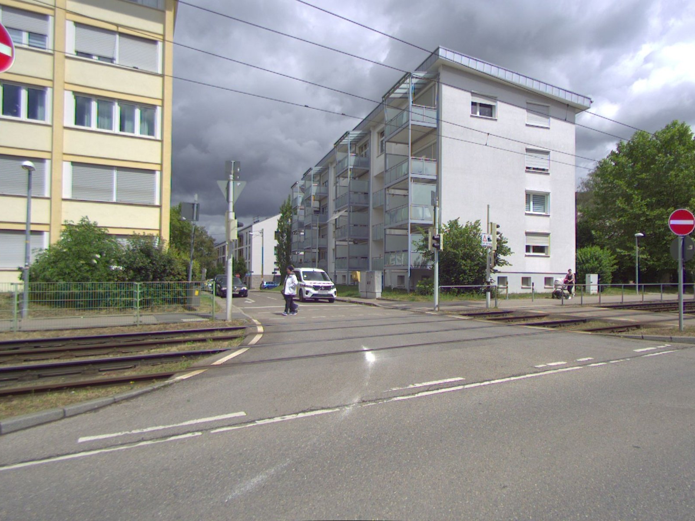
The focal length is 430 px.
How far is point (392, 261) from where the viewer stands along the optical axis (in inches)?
1067

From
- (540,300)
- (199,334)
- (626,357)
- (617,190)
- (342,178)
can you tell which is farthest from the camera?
(342,178)

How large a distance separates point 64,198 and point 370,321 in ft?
42.6

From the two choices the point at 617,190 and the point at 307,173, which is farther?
the point at 307,173

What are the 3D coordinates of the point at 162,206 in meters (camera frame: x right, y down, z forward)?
(-7.63, -2.14, 17.72)

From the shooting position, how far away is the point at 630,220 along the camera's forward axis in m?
35.2

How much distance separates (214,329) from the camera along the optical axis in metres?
10.4

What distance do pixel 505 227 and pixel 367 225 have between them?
41.2 ft

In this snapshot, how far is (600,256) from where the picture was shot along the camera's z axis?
28.8 metres

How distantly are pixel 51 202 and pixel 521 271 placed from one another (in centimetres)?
2512

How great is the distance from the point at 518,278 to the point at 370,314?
57.2 ft

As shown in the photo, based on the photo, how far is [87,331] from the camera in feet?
33.0

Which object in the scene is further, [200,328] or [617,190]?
[617,190]

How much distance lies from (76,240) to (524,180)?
2484cm

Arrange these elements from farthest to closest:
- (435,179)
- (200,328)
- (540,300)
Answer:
1. (435,179)
2. (540,300)
3. (200,328)

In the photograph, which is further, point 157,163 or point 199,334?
point 157,163

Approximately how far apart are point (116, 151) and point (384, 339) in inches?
570

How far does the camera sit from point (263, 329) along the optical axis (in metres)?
9.58

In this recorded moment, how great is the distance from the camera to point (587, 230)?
123ft

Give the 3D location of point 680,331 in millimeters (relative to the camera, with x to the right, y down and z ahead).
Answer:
(7358, 1497, 9333)

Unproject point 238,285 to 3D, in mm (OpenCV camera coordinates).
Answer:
(-6996, 1571, 27502)

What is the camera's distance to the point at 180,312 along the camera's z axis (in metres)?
13.4

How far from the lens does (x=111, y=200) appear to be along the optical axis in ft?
56.2
